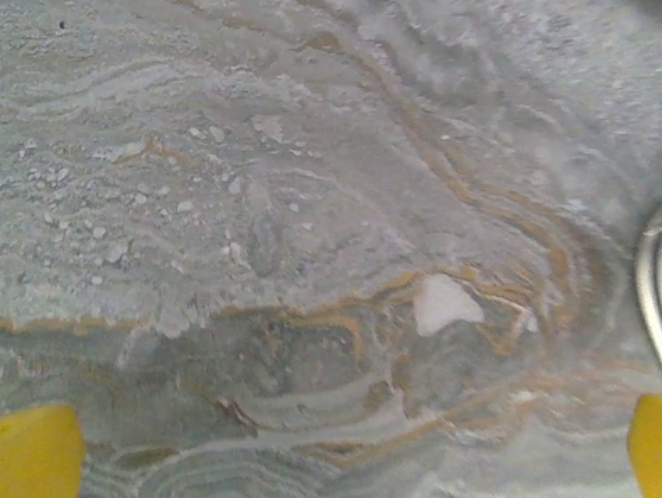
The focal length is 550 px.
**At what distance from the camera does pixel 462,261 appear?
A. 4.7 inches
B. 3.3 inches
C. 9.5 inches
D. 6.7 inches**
D

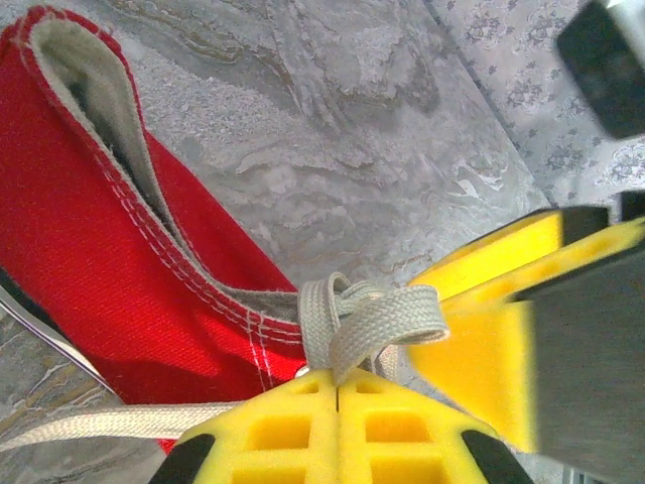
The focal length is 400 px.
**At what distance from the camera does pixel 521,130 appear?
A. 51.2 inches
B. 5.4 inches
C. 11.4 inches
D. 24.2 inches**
D

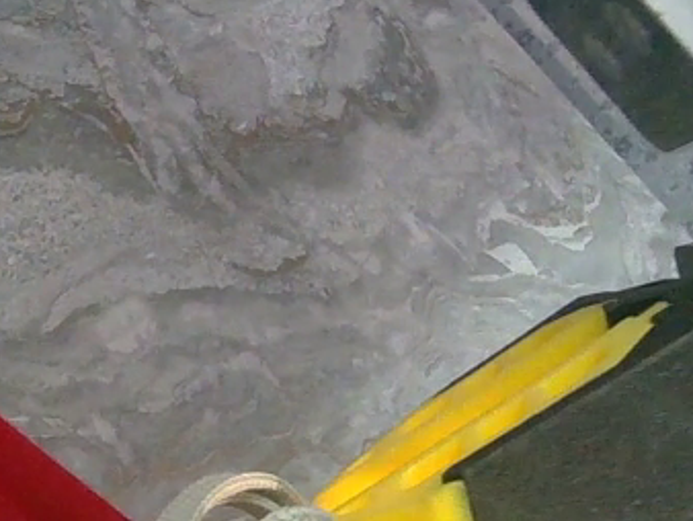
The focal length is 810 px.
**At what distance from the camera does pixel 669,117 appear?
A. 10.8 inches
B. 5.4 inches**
B

